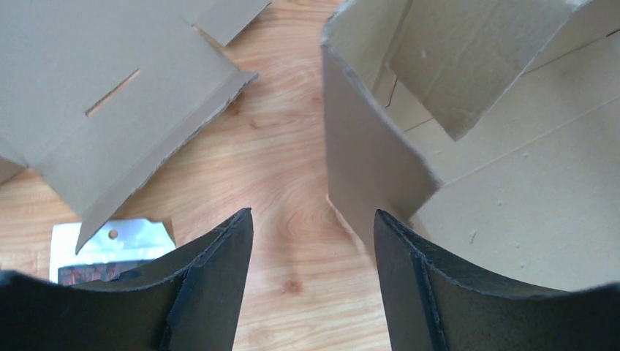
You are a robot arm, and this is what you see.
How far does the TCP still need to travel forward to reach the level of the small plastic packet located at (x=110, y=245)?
~3.6 centimeters
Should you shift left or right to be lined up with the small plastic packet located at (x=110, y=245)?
left
